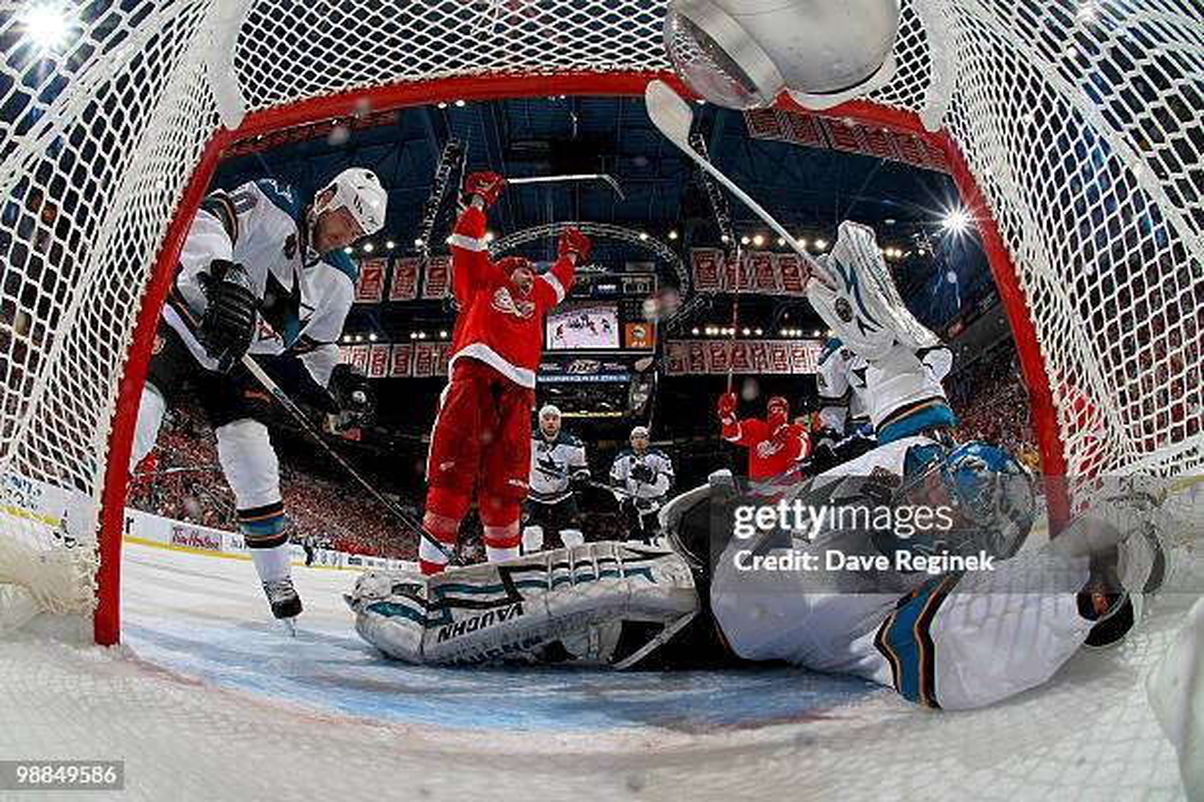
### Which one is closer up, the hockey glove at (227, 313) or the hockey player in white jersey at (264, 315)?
I'd say the hockey glove.

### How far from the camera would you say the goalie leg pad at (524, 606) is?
Its depth is about 264.7 cm.

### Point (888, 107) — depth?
Its depth is about 275.6 cm.

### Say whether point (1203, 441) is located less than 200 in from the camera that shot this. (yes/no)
yes

